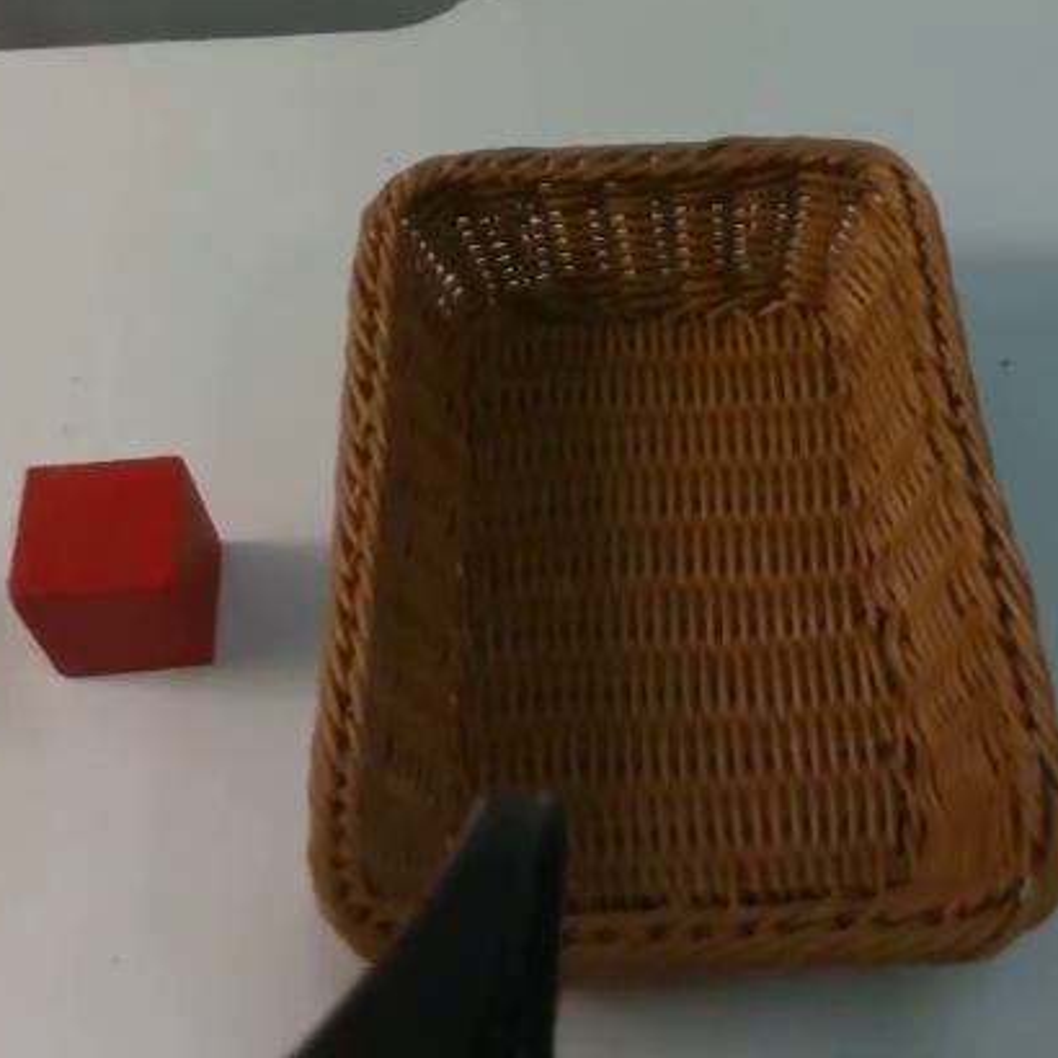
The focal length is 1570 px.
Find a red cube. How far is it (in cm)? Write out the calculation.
Pixel: (117, 563)
Opposite edges: (10, 576), (220, 558)
Apparent size = √((220 - 10)² + (576 - 558)²) = 211 px
Real size ≈ 6.9 cm
Depth = focal length · real size / apparent size = 1570 · 6.9 / 211 = 51.3 cm
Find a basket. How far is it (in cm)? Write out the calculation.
Pixel: (354, 597)
Opposite edges: (330, 573), (1016, 546)
Apparent size = √((1016 - 330)² + (573 - 546)²) = 687 px
Real size ≈ 20.0 cm
Depth = focal length · real size / apparent size = 1570 · 20.0 / 687 = 45.7 cm
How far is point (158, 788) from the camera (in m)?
0.492
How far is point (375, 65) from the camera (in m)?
0.691
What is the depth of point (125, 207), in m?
0.644
